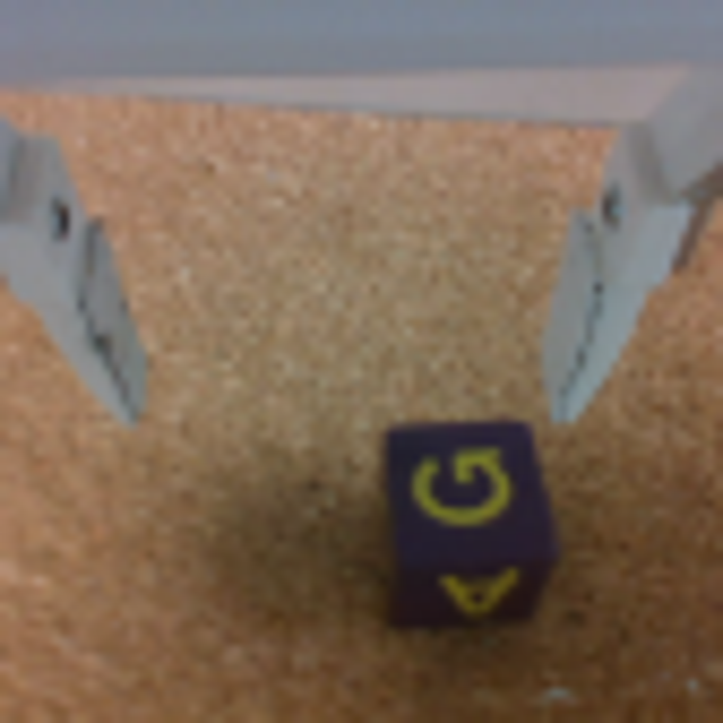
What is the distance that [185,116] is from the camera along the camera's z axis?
0.31 meters

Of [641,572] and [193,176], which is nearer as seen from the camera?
[641,572]

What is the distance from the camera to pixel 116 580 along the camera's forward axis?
0.699 feet

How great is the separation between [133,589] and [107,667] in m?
0.02

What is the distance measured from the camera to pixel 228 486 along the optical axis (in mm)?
228

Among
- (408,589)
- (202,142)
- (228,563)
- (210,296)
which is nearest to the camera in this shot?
(408,589)

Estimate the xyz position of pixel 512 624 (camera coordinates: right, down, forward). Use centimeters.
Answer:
(3.3, 6.0, 20.9)

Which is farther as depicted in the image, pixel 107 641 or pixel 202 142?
pixel 202 142

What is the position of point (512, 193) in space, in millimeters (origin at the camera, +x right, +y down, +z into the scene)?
(46, -56, 297)

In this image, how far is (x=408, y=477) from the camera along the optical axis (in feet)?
0.63

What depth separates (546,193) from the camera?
0.30m

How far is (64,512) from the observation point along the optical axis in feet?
0.73

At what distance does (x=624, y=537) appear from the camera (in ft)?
0.74

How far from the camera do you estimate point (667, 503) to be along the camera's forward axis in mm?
232

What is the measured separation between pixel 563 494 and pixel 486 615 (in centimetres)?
4.3

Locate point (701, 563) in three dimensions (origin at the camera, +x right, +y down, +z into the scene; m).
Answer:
(0.080, 0.049, 0.222)

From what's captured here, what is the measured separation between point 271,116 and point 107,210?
6.7cm

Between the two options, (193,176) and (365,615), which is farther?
(193,176)

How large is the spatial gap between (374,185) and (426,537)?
146mm

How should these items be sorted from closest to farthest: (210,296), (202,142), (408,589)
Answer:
1. (408,589)
2. (210,296)
3. (202,142)

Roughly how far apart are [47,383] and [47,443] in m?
0.02

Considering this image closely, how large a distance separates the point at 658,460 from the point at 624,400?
0.79 inches

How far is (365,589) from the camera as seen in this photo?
0.21 meters
